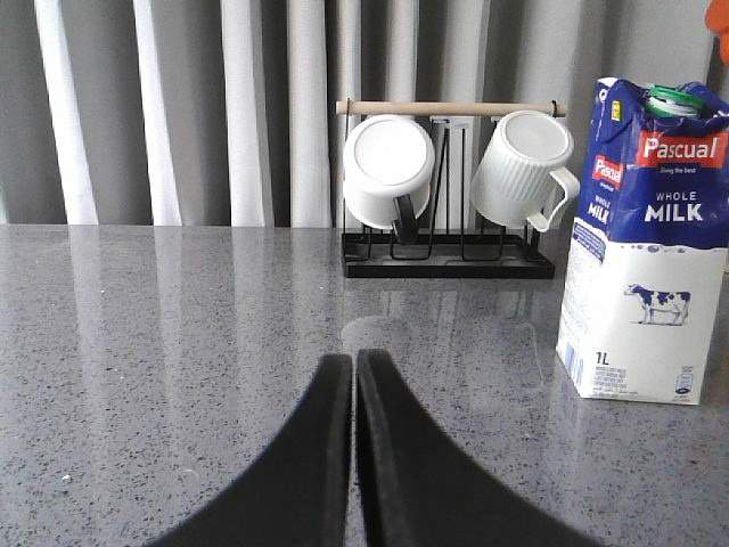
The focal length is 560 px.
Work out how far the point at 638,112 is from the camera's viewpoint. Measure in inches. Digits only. 12.8
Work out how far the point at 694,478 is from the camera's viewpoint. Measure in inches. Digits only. 12.0
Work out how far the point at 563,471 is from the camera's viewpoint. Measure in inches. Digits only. 12.1
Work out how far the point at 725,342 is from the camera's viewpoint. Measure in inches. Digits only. 18.2
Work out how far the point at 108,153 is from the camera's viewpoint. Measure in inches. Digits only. 30.1
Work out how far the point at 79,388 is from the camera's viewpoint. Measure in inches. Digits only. 14.7
